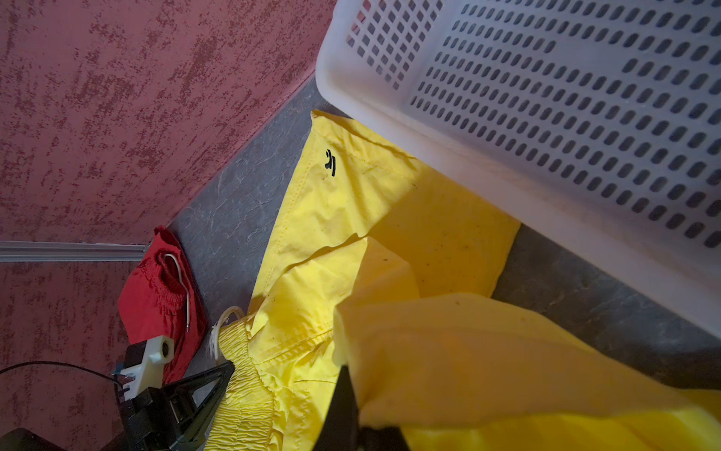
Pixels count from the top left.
depth reading for the point at (193, 118): 432 mm
depth offset the point at (153, 284) relative to the point at (634, 328): 397 mm
straight-line distance the point at (543, 303) to the point at (190, 339): 587 mm
viewer distance to the point at (190, 339): 501 mm
distance between the point at (216, 203) and the point at (634, 328): 615 mm
